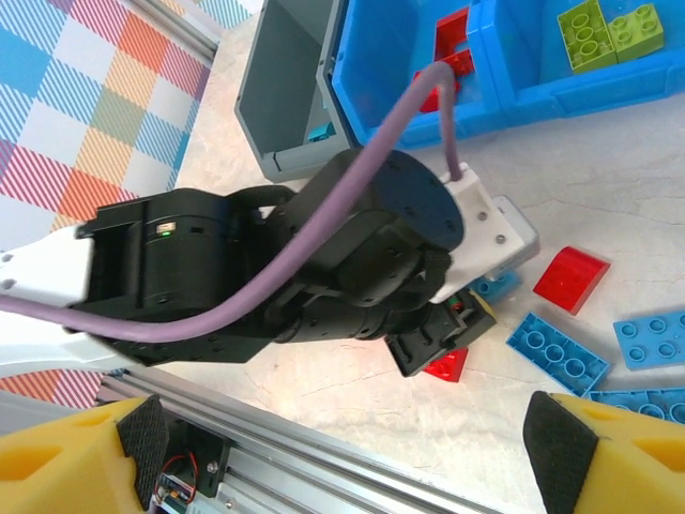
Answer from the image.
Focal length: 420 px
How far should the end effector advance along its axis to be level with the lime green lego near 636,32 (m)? About 0.311 m, forward only.
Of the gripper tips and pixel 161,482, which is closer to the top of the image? The gripper tips are closer to the top edge than pixel 161,482.
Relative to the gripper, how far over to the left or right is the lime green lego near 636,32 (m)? I'd say 0.235 m to the right.
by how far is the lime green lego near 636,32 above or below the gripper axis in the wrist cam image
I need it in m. Around 0.087 m up, I think.
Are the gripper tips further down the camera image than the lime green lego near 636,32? Yes.
